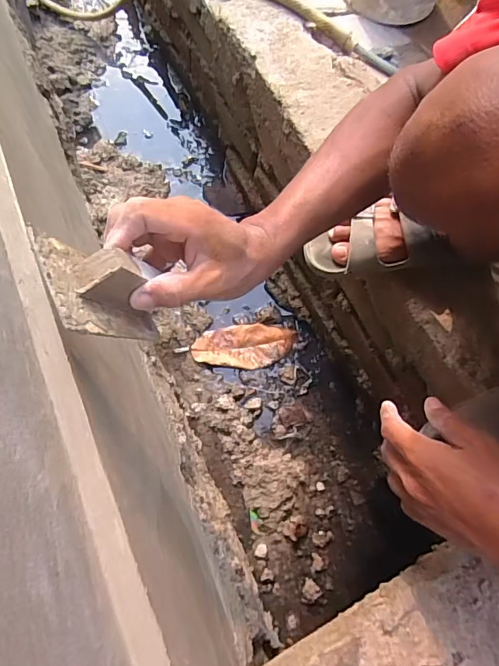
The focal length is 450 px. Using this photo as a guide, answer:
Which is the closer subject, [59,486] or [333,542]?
[59,486]

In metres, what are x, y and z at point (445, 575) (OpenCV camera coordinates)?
(0.176, 0.213, 0.426)

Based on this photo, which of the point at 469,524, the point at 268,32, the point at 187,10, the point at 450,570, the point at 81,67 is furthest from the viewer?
the point at 81,67

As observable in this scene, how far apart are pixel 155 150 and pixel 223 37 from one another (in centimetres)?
39.9

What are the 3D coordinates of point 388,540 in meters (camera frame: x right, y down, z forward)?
(0.250, 0.365, 0.848)

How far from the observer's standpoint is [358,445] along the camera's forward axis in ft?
2.902

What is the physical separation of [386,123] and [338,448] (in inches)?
25.94

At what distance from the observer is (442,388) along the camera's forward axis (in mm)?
556

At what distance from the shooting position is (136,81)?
112.1 centimetres

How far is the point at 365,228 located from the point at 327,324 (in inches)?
13.13

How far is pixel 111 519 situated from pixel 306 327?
699mm

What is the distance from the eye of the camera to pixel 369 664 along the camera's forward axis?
393 mm

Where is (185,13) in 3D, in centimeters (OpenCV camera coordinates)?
(-13.1, -65.4, 85.0)

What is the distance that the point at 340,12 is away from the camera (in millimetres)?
761

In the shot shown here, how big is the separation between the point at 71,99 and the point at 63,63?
0.126m

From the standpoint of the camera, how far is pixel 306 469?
87.7 centimetres

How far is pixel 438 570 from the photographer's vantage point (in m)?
0.434

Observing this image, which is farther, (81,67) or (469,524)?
(81,67)

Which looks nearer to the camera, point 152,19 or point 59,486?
point 59,486

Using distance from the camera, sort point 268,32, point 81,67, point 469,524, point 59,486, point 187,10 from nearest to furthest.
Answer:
point 59,486, point 469,524, point 268,32, point 187,10, point 81,67

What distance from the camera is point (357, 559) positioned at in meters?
0.841

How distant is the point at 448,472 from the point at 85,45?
1.318m

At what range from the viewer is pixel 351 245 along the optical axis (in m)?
0.532
